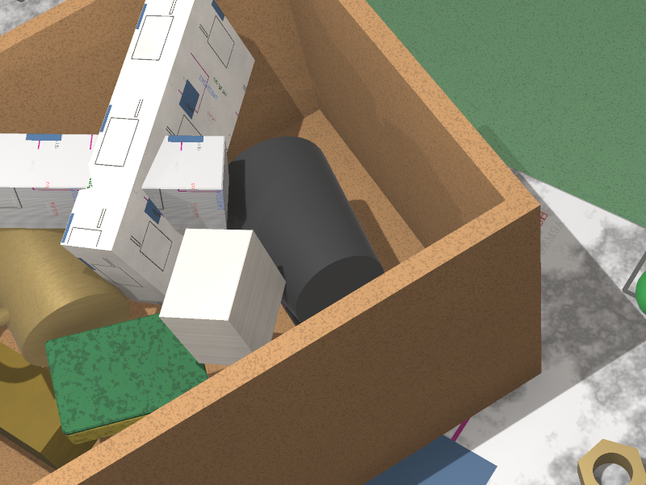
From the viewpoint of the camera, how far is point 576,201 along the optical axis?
83.8cm

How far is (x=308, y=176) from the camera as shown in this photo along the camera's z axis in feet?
2.32

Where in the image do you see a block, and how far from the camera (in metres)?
(222, 295), 0.613 metres

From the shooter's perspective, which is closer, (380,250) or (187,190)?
(187,190)

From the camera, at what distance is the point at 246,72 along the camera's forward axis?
76.6cm

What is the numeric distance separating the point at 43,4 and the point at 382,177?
15.63 inches

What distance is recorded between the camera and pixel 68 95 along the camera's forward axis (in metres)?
0.77

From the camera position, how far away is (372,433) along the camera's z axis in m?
0.70

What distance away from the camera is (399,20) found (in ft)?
7.12

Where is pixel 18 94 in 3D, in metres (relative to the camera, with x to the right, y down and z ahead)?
(-0.200, -0.097, 0.741)

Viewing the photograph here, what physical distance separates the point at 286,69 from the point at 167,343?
27.0 centimetres

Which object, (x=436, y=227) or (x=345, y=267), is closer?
(x=345, y=267)

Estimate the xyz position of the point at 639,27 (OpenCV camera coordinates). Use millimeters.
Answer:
(580, -393, 2065)

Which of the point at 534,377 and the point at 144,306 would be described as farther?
the point at 144,306

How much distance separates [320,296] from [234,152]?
0.838 ft

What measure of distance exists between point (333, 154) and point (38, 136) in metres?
0.28

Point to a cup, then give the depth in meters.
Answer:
(300, 222), 0.682 meters

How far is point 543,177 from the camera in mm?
1941

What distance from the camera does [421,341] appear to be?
637 millimetres
